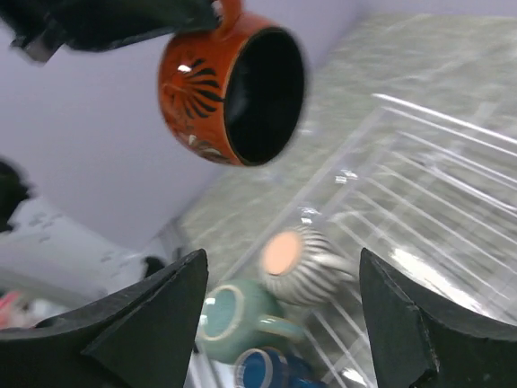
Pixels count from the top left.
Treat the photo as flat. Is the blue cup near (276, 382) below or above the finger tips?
below
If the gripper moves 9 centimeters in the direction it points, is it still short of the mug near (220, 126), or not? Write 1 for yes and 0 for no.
0
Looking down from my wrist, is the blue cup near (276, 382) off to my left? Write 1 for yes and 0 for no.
1
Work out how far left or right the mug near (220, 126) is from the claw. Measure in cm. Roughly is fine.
left: 3 centimeters
